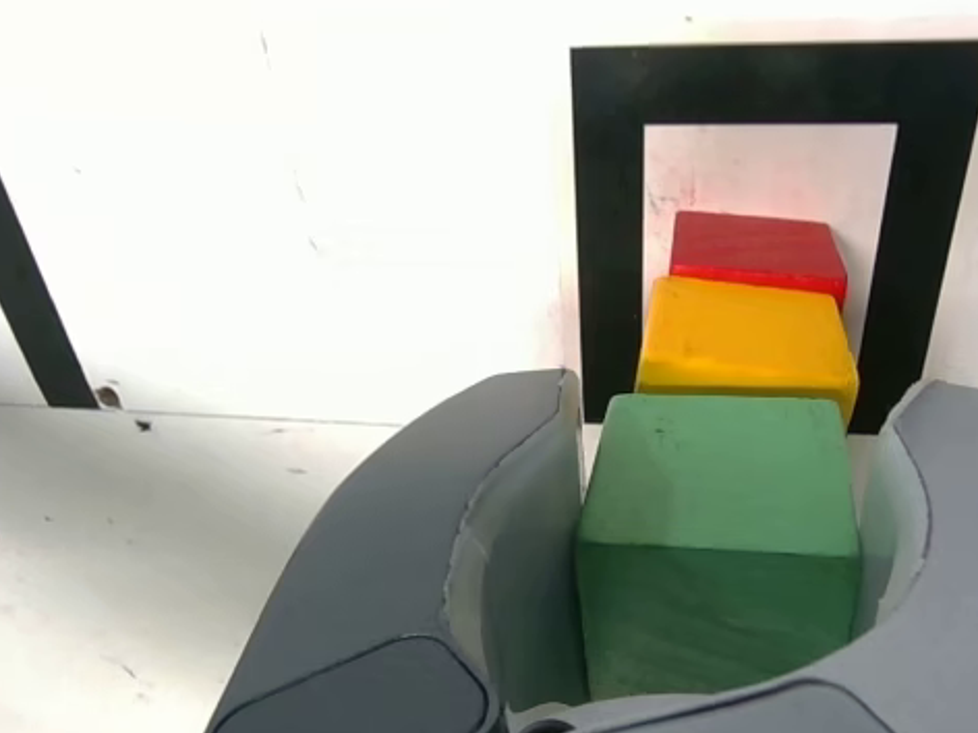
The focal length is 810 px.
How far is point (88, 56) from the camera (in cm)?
21.3
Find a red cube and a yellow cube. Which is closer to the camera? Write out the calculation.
Red cube: pixel (773, 253), depth ≈ 18.9 cm
Yellow cube: pixel (728, 338), depth ≈ 16.0 cm
Compare the depths: 16.0 < 18.9
Closer to the camera: yellow cube
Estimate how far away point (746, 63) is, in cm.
19.2
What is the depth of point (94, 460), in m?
0.292
